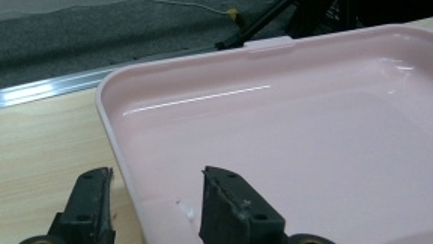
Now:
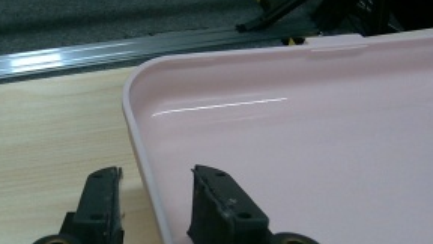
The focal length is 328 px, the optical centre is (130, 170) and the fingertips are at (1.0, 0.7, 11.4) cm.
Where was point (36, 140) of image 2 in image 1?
[33, 153]
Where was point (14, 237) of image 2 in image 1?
[17, 237]
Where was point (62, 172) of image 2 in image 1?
[58, 178]
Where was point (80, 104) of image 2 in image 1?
[69, 120]
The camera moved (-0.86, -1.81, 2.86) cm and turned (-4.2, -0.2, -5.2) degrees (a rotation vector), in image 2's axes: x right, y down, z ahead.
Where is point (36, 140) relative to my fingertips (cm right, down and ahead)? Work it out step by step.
Match in image 1: (33, 153)
Lens distortion: small
With the camera's turn undone = (33, 153) rotated by (4.2, 0.2, 5.2) degrees = (37, 120)
Parallax in y = 120 − 140 = -20 px
Pixels from centre = 120 − 170 = -50 px
Depth = (focal length × move down − pixels from centre × move ahead) / parallax = (328 × (-1.81) − (-50) × 2.86) / (-20) = (-593.68 − (-143)) / (-20) = -450.68 / (-20) = 22.5 cm
Right of the camera = (x − centre x) × depth / focal length = (36 − 130) × 22.5 / 328 = -6.4 cm
Down from the camera = (y − centre y) × depth / focal length = (140 − 170) × 22.5 / 328 = -2.1 cm
From the fingertips = (right, down, depth) − fingertips = (-6.4, -2.1, 22.5) − (1.0, 0.7, 11.4) = (-7.4, -2.8, 11.1) cm
Would the fingertips close on that exact spot? no
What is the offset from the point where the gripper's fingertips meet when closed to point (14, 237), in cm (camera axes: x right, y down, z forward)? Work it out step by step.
Match in image 1: (17, 237)
Lens distortion: small
With the camera's turn undone = (17, 237) rotated by (4.2, 0.2, 5.2) degrees = (15, 202)
Parallax in y = 202 − 237 = -35 px
Pixels from centre = 202 − 170 = 32 px
Depth = (focal length × move down − pixels from centre × move ahead) / parallax = (328 × (-1.81) − 32 × 2.86) / (-35) = (-593.68 − 91.52) / (-35) = -685.2 / (-35) = 19.6 cm
Right of the camera = (x − centre x) × depth / focal length = (14 − 130) × 19.6 / 328 = -6.9 cm
Down from the camera = (y − centre y) × depth / focal length = (237 − 170) × 19.6 / 328 = 4.0 cm
From the fingertips = (right, down, depth) − fingertips = (-6.9, 4.0, 19.6) − (1.0, 0.7, 11.4) = (-7.9, 3.3, 8.2) cm
Would the fingertips close on that exact spot? no
